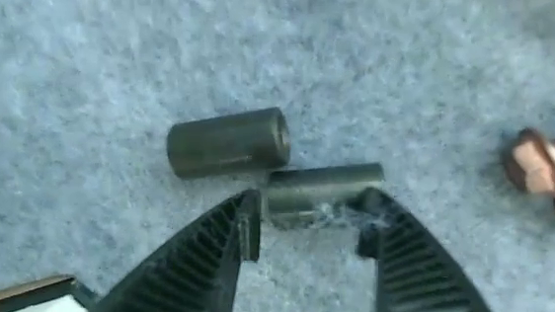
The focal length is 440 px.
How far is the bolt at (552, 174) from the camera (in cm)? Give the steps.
Actual size ≈ 1.4 cm
Edges: (551, 141), (554, 196)
Apparent size = √((554 − 551)² + (196 − 141)²) = 55 px
Depth = focal length × actual size / apparent size = 440 × 1.4 / 55 = 11.2 cm
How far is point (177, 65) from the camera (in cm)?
13.9
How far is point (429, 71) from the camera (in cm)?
12.8
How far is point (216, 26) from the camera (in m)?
0.135
